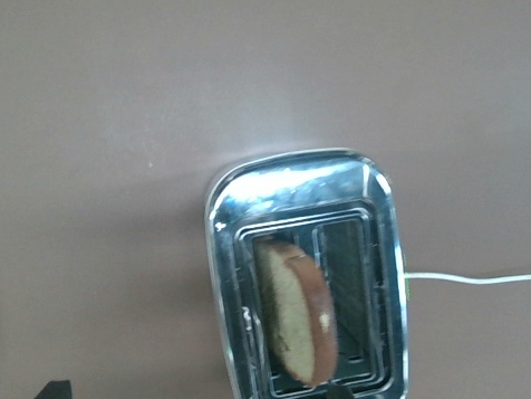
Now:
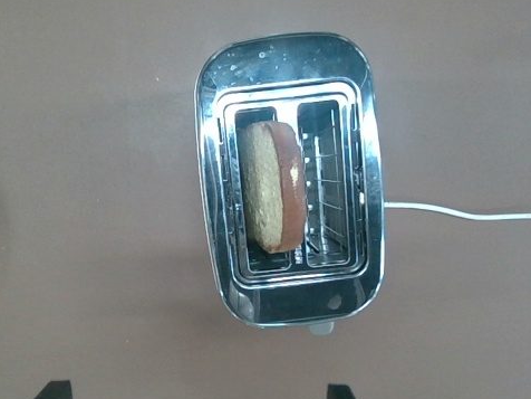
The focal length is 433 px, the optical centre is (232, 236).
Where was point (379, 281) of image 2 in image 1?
[403, 392]
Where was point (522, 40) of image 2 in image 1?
[515, 107]
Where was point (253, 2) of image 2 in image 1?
[247, 81]
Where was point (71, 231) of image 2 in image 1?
[69, 327]
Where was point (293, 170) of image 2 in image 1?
[324, 316]
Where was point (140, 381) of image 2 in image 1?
out of view
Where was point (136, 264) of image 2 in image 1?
[140, 354]
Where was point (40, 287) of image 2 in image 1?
[39, 386]
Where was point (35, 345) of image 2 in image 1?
out of view
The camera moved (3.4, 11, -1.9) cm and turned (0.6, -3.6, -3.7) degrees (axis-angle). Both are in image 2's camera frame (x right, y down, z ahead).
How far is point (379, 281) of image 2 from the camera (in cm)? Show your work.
Match in image 1: (403, 392)
Lens distortion: small
Corrected for the turn = (403, 392) rotated by (-0.6, 3.6, 3.7) degrees = (425, 413)
Parallax in y = 413 - 281 = 132 px
Pixels from centre = 413 - 236 = 177 px
Depth = (focal length × move down - pixels from centre × move ahead) / parallax = (433 × 11 - 177 × (-1.9)) / 132 = (4763 - (-336.3)) / 132 = 5099.3 / 132 = 38.6 cm
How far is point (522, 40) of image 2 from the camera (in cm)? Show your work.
Match in image 1: (515, 107)
Lens distortion: small
Corrected for the turn = (515, 107) rotated by (-0.6, 3.6, 3.7) degrees = (563, 126)
Parallax in y = 126 - 40 = 86 px
Pixels from centre = 126 - 236 = -110 px
Depth = (focal length × move down - pixels from centre × move ahead) / parallax = (433 × 11 - (-110) × (-1.9)) / 86 = (4763 - 209) / 86 = 4554 / 86 = 53.0 cm
